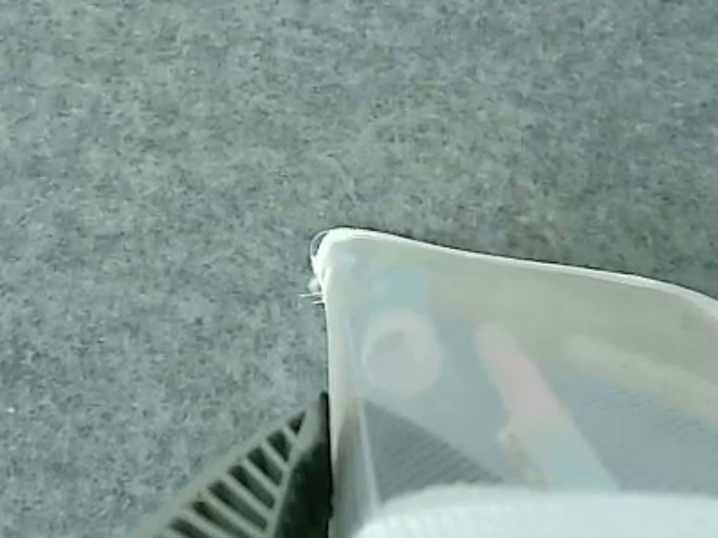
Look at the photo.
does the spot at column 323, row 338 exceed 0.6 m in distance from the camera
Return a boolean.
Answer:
false
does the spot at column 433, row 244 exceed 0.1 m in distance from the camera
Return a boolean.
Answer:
true
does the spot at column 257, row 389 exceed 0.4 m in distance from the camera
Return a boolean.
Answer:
false
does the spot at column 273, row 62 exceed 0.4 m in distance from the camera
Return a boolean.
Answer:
false
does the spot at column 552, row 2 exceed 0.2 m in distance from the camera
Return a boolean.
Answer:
true
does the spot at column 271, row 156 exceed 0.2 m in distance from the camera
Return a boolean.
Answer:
true
